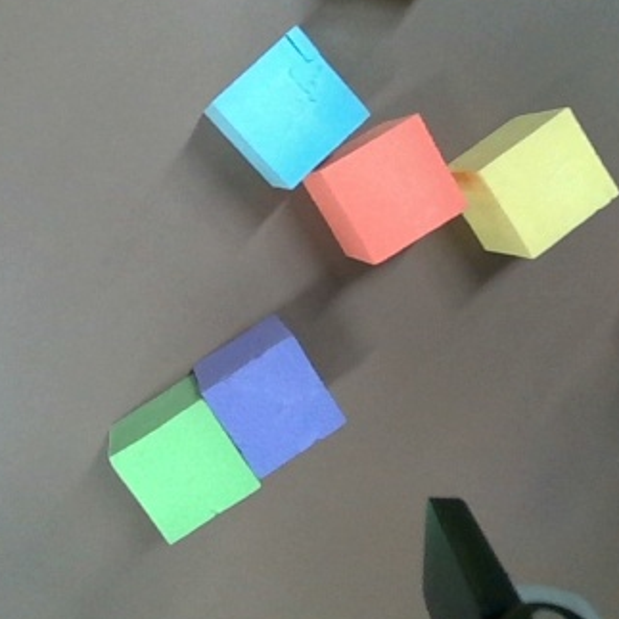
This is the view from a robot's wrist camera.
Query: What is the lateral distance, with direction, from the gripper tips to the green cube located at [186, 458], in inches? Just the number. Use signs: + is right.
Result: -1.0
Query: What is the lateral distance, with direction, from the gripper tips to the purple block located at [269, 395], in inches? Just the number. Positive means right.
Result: 0.7
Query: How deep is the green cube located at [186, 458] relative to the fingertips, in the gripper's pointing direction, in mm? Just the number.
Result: 228
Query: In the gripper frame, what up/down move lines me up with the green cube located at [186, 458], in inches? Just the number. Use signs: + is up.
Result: -2.6
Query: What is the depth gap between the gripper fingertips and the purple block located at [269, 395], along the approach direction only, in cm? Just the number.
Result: 23.3
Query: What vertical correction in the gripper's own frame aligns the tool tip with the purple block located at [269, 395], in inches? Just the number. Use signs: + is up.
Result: -1.3
